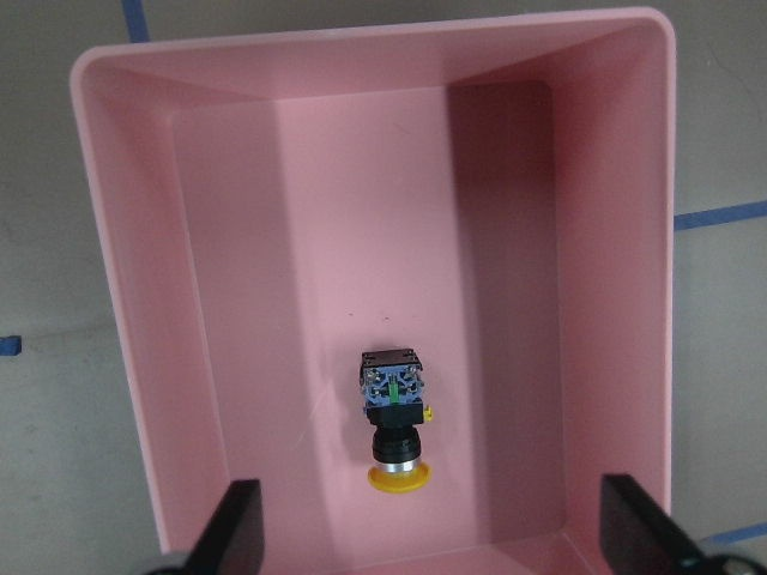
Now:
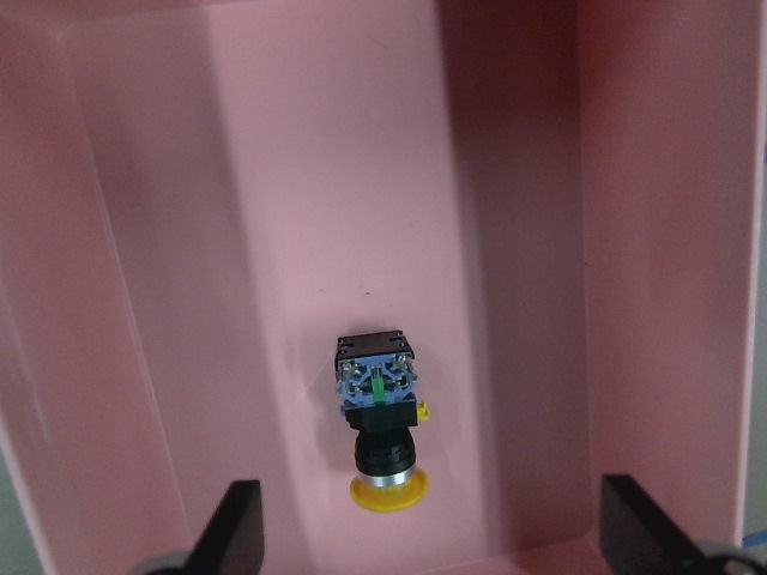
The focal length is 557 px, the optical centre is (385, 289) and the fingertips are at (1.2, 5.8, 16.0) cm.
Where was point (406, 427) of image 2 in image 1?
[414, 425]
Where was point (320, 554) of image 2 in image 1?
[339, 534]
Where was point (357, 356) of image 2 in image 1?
[378, 366]
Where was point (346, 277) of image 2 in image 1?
[371, 305]
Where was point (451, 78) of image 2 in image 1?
[456, 155]
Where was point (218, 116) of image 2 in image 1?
[280, 180]
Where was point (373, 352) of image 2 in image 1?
[390, 363]
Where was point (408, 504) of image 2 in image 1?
[414, 487]
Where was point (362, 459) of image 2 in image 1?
[378, 449]
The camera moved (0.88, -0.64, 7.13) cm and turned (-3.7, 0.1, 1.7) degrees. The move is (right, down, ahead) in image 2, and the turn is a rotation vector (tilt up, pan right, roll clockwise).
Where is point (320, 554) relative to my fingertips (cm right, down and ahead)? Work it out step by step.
Match in image 1: (339, 534)
Lens distortion: small
With the camera's turn undone = (339, 534) rotated by (3.7, -0.1, -1.7) degrees = (346, 493)
Parallax in y = 493 - 554 = -61 px
Pixels from centre = 493 - 289 = 204 px
Depth = (focal length × move down - pixels from centre × move ahead) / parallax = (557 × (-0.64) - 204 × 7.13) / (-61) = (-356.48 - 1454.52) / (-61) = -1811 / (-61) = 29.7 cm
Right of the camera = (x - centre x) × depth / focal length = (320 - 385) × 29.7 / 557 = -3.5 cm
Down from the camera = (y - centre y) × depth / focal length = (554 - 289) × 29.7 / 557 = 14.1 cm
Offset = (right, down, depth) - fingertips = (-3.5, 14.1, 29.7) - (1.2, 5.8, 16.0) = (-4.7, 8.3, 13.7) cm
Would the fingertips close on that exact spot? no
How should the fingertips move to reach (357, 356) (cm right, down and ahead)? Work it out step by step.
Match in image 1: (378, 366)
Lens distortion: small
With the camera's turn undone = (378, 366) rotated by (3.7, -0.1, -1.7) degrees = (379, 330)
Parallax in y = 330 - 356 = -26 px
Pixels from centre = 330 - 289 = 41 px
Depth = (focal length × move down - pixels from centre × move ahead) / parallax = (557 × (-0.64) - 41 × 7.13) / (-26) = (-356.48 - 292.33) / (-26) = -648.81 / (-26) = 25.0 cm
Right of the camera = (x - centre x) × depth / focal length = (357 - 385) × 25.0 / 557 = -1.3 cm
Down from the camera = (y - centre y) × depth / focal length = (356 - 289) × 25.0 / 557 = 3.0 cm
Offset = (right, down, depth) - fingertips = (-1.3, 3.0, 25.0) - (1.2, 5.8, 16.0) = (-2.5, -2.8, 9.0) cm
Would the fingertips close on that exact spot? no
